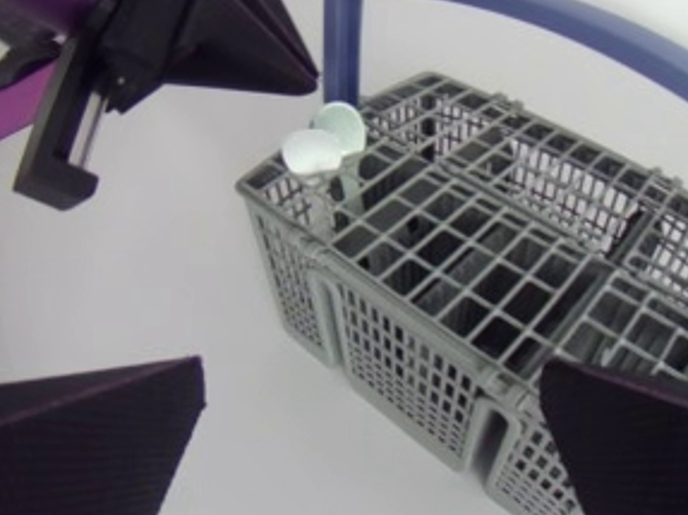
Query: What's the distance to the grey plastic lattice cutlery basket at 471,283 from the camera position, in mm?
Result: The camera is 203 millimeters from the grey plastic lattice cutlery basket at 471,283.
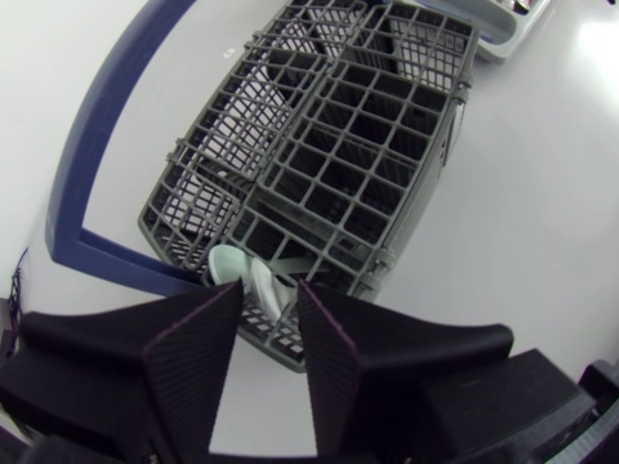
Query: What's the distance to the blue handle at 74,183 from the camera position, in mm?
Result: The camera is 63 millimeters from the blue handle at 74,183.
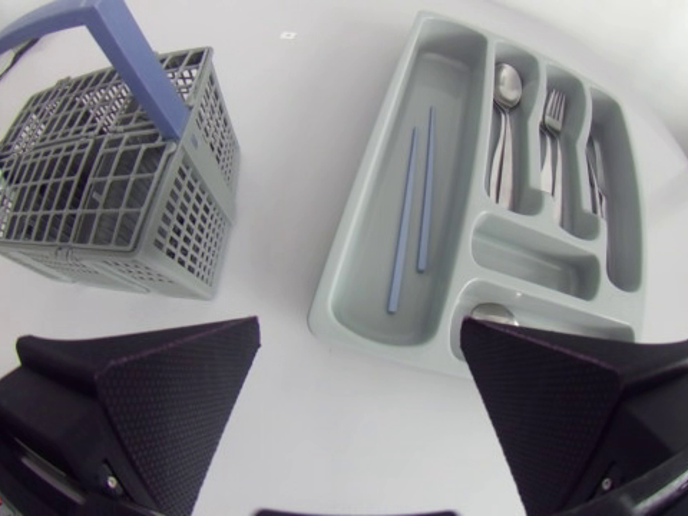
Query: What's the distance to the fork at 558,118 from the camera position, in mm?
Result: The camera is 298 millimeters from the fork at 558,118.
